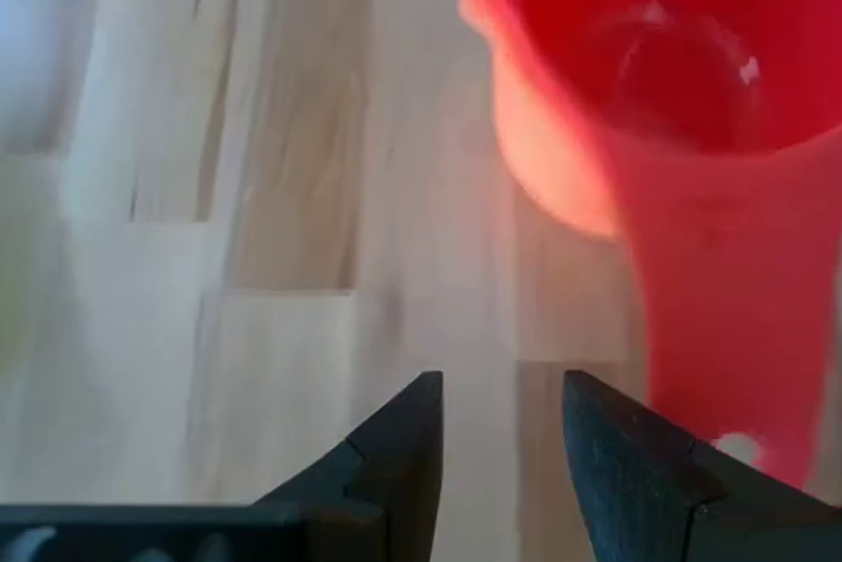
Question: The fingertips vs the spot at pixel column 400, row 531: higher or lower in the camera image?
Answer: higher

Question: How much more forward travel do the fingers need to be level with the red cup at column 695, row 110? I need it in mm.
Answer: 65

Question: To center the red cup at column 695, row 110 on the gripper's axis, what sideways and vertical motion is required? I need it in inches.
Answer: right 2.2; up 2.2

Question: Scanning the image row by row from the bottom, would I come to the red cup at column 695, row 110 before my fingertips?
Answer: no

